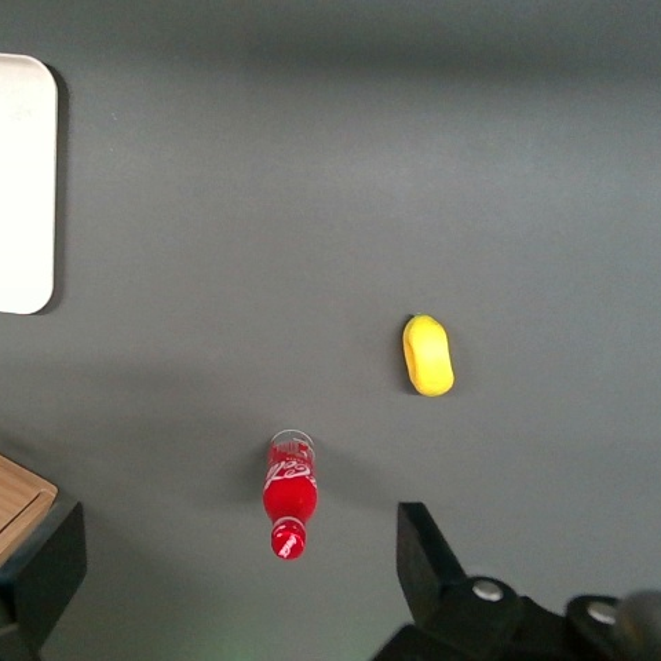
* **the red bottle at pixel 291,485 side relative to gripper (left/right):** right
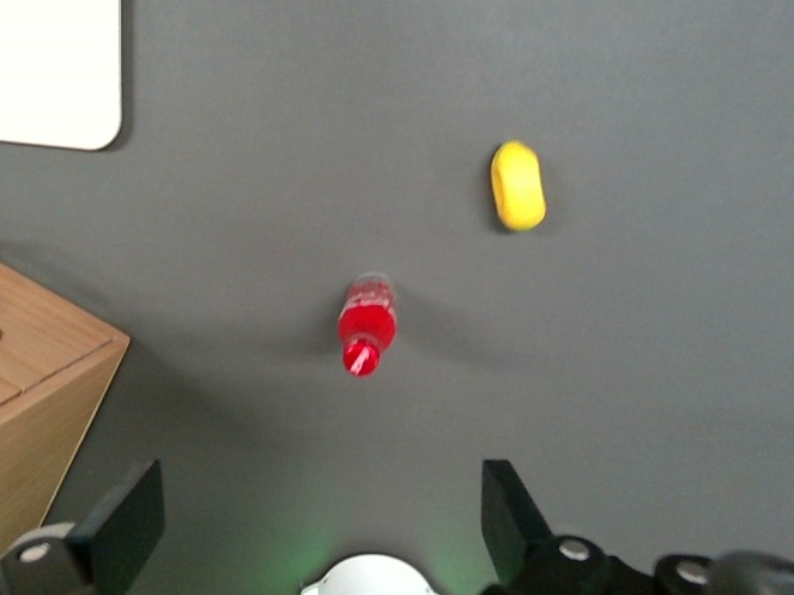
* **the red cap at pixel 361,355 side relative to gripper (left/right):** right
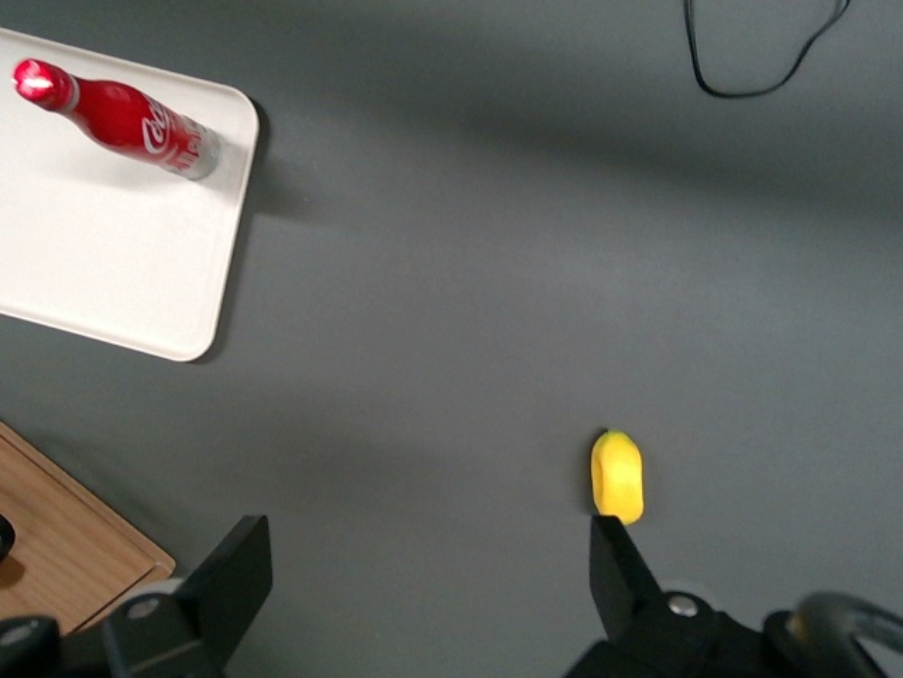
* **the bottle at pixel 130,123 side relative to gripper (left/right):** left
